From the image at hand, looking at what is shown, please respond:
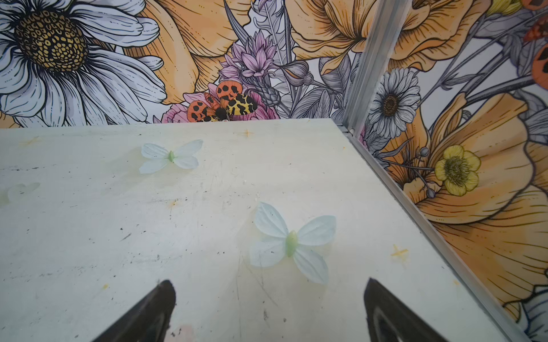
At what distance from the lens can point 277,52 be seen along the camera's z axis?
0.365 meters

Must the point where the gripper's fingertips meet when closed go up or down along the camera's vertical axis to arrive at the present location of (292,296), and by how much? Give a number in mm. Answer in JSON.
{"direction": "down", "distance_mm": 53}

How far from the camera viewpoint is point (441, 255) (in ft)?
0.703

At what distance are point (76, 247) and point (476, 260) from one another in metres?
0.476

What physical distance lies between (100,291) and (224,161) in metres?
0.204

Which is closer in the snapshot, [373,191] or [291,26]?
[373,191]

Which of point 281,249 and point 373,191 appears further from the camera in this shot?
point 373,191

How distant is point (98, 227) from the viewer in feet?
0.733

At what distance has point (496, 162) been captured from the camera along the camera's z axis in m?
0.222

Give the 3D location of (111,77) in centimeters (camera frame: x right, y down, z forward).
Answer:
(-28.7, -17.5, 34.9)

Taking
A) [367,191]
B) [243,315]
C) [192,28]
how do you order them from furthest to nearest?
[192,28], [367,191], [243,315]

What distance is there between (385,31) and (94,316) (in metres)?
0.544

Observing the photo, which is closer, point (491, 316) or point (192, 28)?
point (491, 316)

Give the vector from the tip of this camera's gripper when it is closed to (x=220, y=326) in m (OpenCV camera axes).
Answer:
(-0.040, 0.066, 0.067)

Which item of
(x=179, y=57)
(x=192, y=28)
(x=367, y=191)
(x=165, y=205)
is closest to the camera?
(x=165, y=205)

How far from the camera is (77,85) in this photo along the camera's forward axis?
34.8 cm

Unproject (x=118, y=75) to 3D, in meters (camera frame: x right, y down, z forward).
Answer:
(-0.273, -0.178, 0.348)

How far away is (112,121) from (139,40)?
17.0 cm

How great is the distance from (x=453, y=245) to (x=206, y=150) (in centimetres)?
40.1

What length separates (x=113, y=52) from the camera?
1.072 ft

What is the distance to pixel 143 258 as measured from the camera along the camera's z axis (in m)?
0.200

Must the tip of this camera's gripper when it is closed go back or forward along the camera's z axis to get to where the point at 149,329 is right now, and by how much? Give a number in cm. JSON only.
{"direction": "back", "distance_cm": 2.1}

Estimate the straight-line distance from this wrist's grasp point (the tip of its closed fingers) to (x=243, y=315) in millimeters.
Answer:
98

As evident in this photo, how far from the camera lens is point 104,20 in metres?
0.300

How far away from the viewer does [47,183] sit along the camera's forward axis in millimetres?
269

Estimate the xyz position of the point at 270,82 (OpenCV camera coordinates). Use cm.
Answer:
(0.2, -18.7, 39.6)

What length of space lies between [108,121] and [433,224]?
62.6 cm
